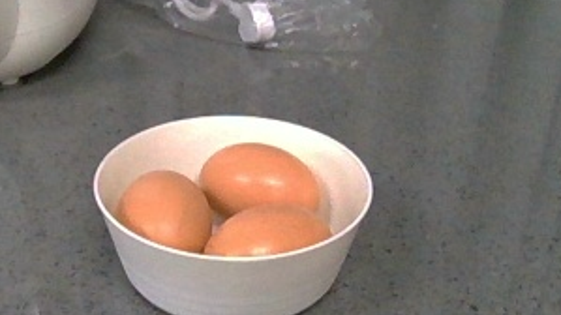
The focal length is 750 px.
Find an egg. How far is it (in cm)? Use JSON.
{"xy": [164, 209], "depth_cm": 31.3}
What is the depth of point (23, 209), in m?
0.39
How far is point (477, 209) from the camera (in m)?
0.39
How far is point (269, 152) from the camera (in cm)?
35.1
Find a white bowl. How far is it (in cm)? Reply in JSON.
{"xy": [229, 293], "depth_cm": 28.7}
